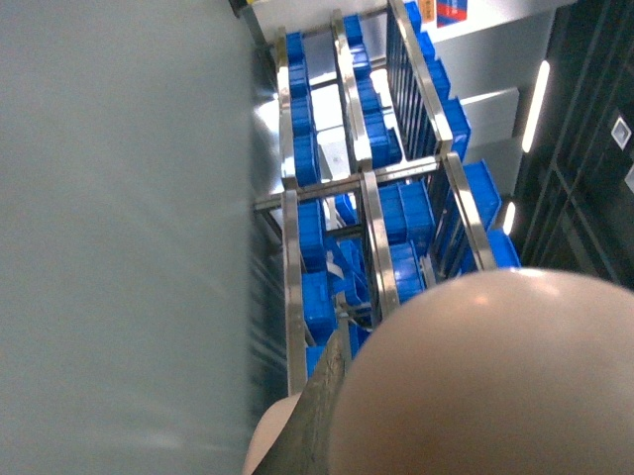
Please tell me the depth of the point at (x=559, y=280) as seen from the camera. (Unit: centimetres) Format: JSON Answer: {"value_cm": 7.8}
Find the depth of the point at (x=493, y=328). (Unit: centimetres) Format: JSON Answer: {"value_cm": 7.4}
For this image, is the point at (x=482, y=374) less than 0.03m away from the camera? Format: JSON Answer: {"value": false}
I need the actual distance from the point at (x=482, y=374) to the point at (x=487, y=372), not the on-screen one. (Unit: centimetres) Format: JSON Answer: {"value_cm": 0.1}
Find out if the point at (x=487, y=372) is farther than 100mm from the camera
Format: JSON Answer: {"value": false}
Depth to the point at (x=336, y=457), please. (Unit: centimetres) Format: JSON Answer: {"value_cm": 7.8}
